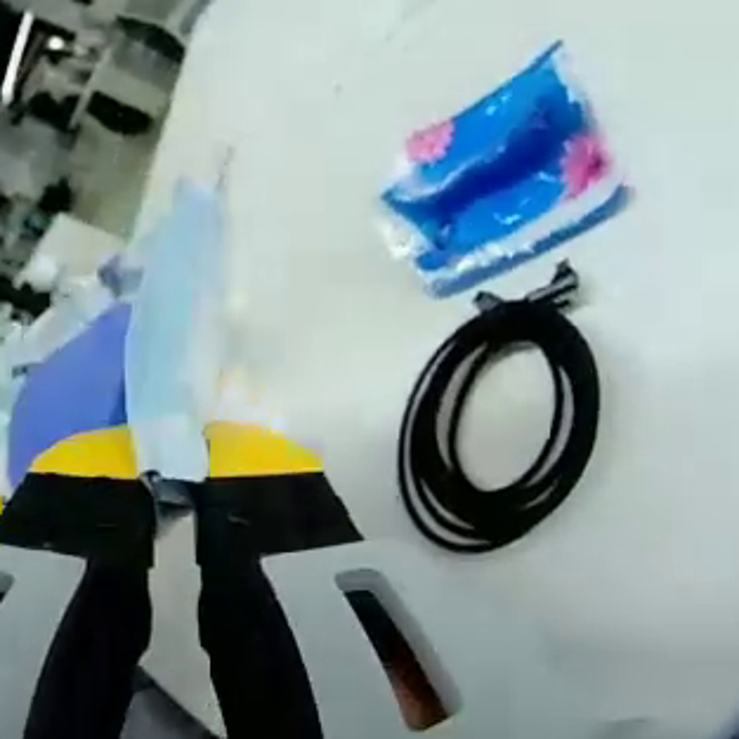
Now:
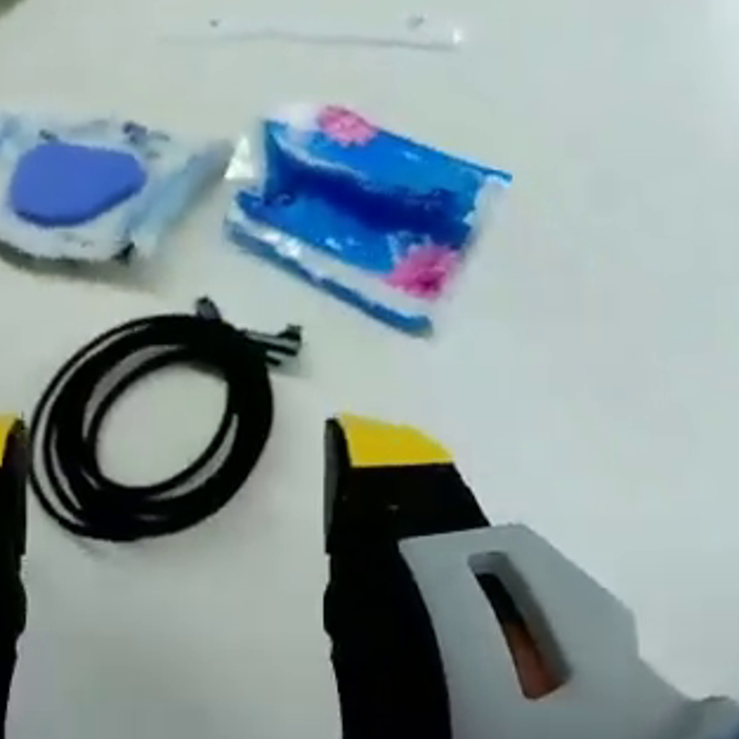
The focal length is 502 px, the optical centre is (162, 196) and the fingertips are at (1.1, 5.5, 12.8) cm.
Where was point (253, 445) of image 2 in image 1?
[589, 383]
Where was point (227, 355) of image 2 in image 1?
[526, 325]
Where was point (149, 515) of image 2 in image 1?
[534, 500]
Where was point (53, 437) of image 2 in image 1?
[421, 480]
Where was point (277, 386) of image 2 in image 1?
[578, 322]
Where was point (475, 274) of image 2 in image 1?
[619, 122]
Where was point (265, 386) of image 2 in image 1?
[569, 328]
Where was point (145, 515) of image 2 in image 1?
[530, 502]
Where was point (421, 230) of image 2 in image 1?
[554, 143]
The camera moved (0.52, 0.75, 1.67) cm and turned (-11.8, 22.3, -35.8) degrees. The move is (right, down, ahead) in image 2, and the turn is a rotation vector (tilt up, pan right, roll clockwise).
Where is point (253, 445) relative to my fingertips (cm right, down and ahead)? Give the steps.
In image 1: (589, 383)
Lens distortion: too large to triangulate
Depth ≈ 16.6 cm
Right of the camera ≈ 3.4 cm
Down from the camera ≈ 9.2 cm
Offset = (right, down, depth) - fingertips = (3.4, 9.2, 16.6) - (1.1, 5.5, 12.8) = (2.3, 3.7, 3.8) cm
Between the fingers? no
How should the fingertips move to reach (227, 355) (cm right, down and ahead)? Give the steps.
In image 1: (526, 325)
Lens distortion: too large to triangulate
Depth ≈ 20.2 cm
Right of the camera ≈ 2.8 cm
Down from the camera ≈ 6.7 cm
Offset = (right, down, depth) - fingertips = (2.8, 6.7, 20.2) - (1.1, 5.5, 12.8) = (1.7, 1.2, 7.4) cm
Between the fingers? no
